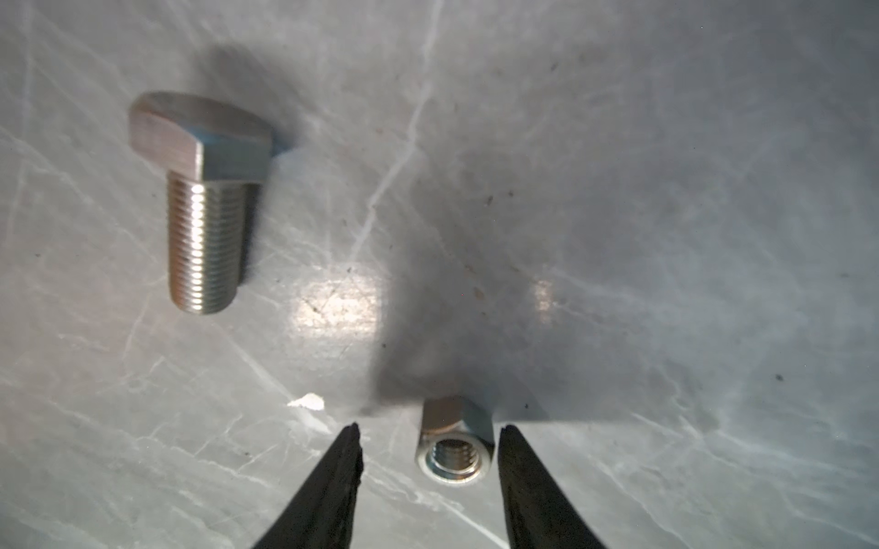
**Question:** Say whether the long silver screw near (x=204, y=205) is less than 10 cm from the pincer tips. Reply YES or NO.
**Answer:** YES

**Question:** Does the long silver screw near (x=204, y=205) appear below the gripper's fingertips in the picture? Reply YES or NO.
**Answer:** NO.

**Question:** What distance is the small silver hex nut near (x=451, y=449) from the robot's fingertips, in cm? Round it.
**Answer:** 1 cm in a straight line.

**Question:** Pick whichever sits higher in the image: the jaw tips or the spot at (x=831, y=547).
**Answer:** In the image, the jaw tips appear higher than the spot at (x=831, y=547).

